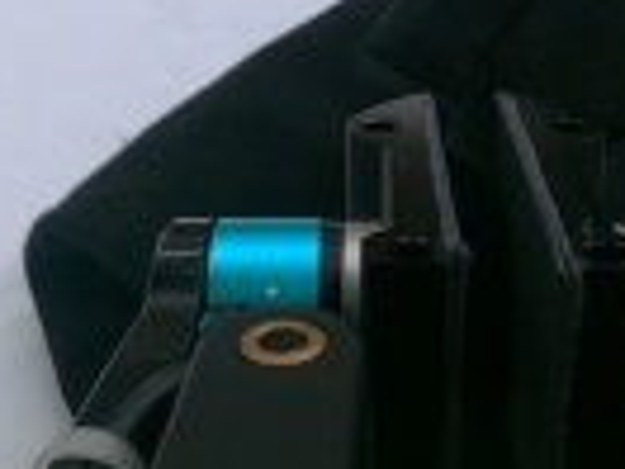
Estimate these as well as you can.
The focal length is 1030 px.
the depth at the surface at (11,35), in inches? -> around 9.2 in
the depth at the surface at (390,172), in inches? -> around 3.8 in
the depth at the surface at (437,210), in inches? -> around 3.6 in
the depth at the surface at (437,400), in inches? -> around 3.4 in
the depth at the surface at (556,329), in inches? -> around 3.4 in
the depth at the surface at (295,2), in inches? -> around 9.8 in
